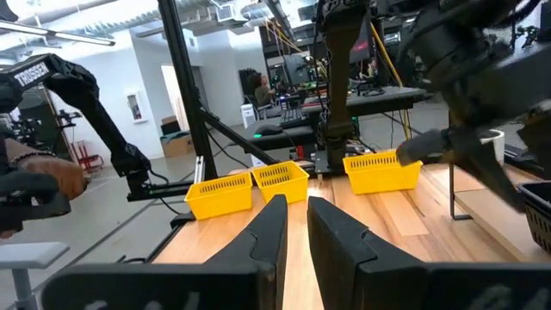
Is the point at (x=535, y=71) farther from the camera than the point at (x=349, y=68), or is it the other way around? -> point at (x=349, y=68)
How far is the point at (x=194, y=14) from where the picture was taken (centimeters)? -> 477.7
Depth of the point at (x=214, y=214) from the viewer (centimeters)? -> 65.0
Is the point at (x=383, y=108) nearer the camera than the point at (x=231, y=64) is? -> Yes.
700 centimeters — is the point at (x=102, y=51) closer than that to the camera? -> Yes.
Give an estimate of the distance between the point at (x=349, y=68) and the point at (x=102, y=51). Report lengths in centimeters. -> 566.0
